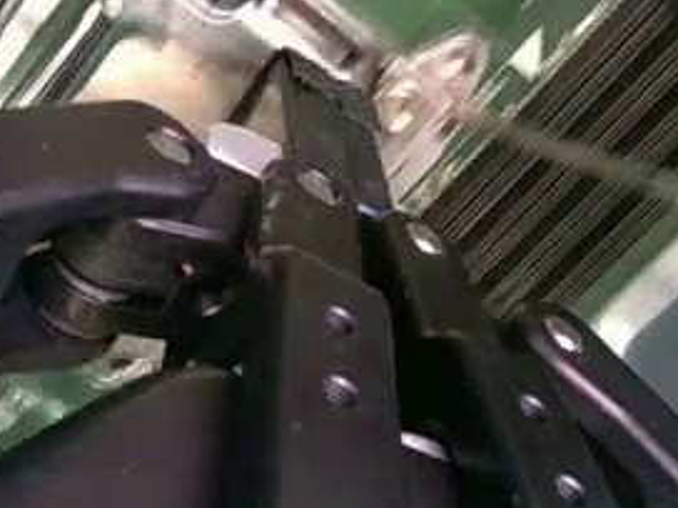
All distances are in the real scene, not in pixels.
How distant is pixel (514,31) from pixel (462,163)? Answer in a sentence. The estimated distance from pixel (514,31) to pixel (462,163) is 2.6cm.
Say which is nearer to the lens: pixel (3,227) or pixel (514,31). Answer in a sentence. Between pixel (3,227) and pixel (514,31), the one more in the foreground is pixel (3,227).
How far is pixel (629,90) from where the picture was taken? Answer in a sentence. Pixel (629,90) is at a depth of 18.3cm.
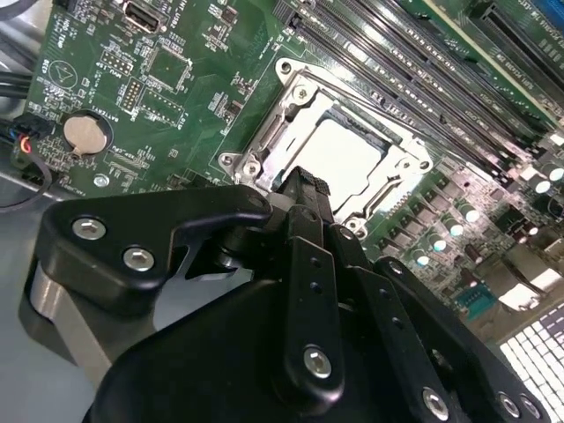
How distant is pixel (549,391) from pixel (113,180)? Answer in a sentence. The estimated distance from pixel (549,391) to pixel (113,180) is 27.5cm.
Say which is nearer to the lens: pixel (153,35) or pixel (113,180). Answer in a sentence. Between pixel (153,35) and pixel (113,180), the one more in the foreground is pixel (153,35).
How far is pixel (552,107) from where the picture was taken? Answer in a sentence. Pixel (552,107) is at a depth of 18.2cm.
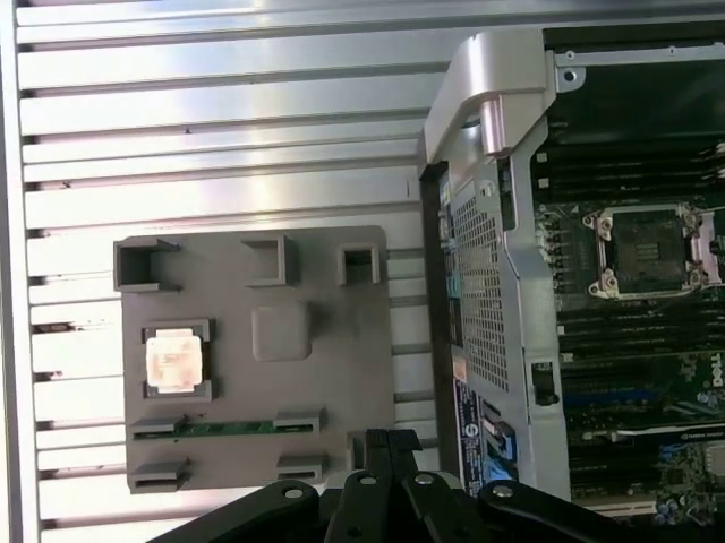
How distant is pixel (461,279) from pixel (231,222)? Answer in a sentence. The estimated distance from pixel (461,279) to pixel (231,222) is 19.4cm.
Say which is nearer to the lens: pixel (605,404) or pixel (517,380). Answer in a sentence. Between pixel (605,404) and pixel (517,380), the one more in the foreground is pixel (517,380).
How far is pixel (231,222) from where the picture was taken? Answer in a sentence. Pixel (231,222) is at a depth of 37.4cm.
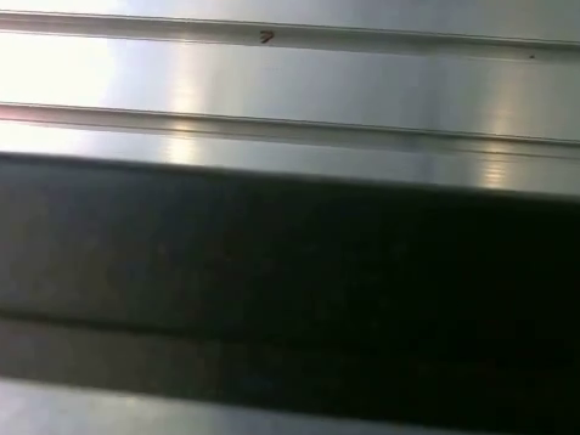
How distant is pixel (388,139) from pixel (268,117)? Answer in a sentence. The estimated distance from pixel (388,139) to pixel (268,117) is 5.2cm.
How far is pixel (268,117) from where the picture was taken? Answer in a sentence. Pixel (268,117) is at a depth of 20.6cm.
